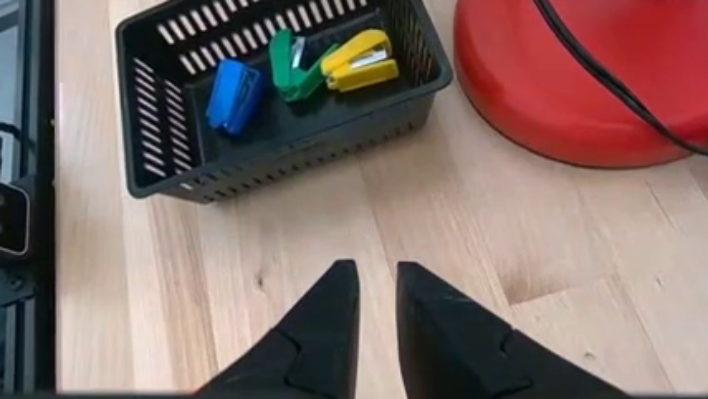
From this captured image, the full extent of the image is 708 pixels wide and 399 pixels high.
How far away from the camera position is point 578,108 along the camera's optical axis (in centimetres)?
23.8

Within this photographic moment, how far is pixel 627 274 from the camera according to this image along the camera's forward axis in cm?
23.3

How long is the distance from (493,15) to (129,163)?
0.187 metres

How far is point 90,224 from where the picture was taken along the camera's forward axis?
31.1cm

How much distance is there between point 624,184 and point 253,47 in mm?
203

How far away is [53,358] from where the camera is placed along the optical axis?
0.288m

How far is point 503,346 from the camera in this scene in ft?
0.231

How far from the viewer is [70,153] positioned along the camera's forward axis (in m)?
0.336

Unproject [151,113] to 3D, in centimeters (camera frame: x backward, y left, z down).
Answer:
(-27.3, 10.5, -4.5)

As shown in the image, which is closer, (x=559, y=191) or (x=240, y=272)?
(x=559, y=191)

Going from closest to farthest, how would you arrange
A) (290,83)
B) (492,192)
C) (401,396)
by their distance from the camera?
(401,396)
(492,192)
(290,83)

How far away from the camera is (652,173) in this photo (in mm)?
246

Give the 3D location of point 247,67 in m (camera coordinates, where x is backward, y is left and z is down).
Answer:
(-0.297, 0.060, -0.074)

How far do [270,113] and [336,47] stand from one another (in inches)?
2.06

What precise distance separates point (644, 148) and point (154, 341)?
0.822ft

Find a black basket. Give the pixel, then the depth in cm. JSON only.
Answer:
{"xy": [161, 146], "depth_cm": 26.8}

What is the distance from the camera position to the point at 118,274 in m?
0.294

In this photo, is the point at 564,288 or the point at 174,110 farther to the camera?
the point at 174,110
